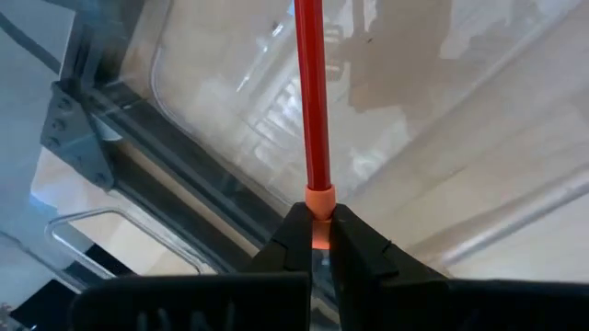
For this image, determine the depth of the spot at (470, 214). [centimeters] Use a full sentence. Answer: The spot at (470, 214) appears at a camera distance of 17.3 centimeters.
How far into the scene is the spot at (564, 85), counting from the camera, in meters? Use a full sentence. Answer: From where the picture was taken, the spot at (564, 85) is about 0.130 meters away.
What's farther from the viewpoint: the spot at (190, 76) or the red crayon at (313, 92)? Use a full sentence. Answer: As for the spot at (190, 76) and the red crayon at (313, 92), the farther away is the spot at (190, 76).
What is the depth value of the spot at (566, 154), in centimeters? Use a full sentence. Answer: The distance between the lens and the spot at (566, 154) is 14.3 centimeters.
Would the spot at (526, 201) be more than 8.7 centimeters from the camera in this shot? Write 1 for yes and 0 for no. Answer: 1
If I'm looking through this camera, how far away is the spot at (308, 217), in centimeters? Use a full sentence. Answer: The z-distance from the camera to the spot at (308, 217) is 9.2 centimeters.
